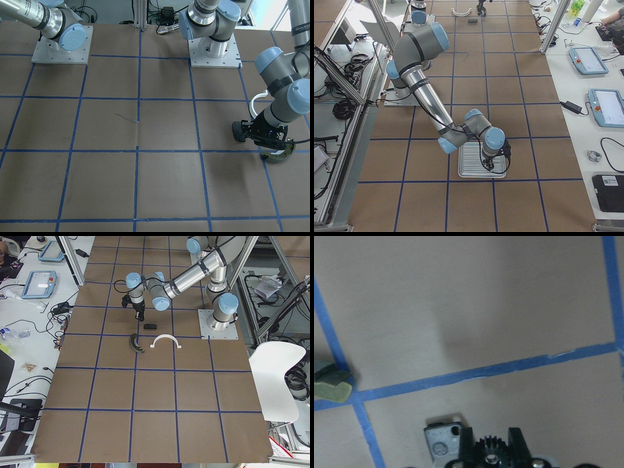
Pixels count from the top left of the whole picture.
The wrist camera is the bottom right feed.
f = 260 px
Input: How far do you reckon the olive-green curved brake shoe seen at (320, 381) is from point (372, 292) in cm?
Output: 8 centimeters
Input: what is distance of the olive-green curved brake shoe seen at (320, 381) to the camera
In cm, please.
Output: 20 centimeters
Input: If you measured straight from point (376, 270) to point (585, 425) with a ruler, what would you get in cm?
Output: 23 centimeters
Input: Camera distance of point (333, 252) in cm?
Output: 20 centimeters
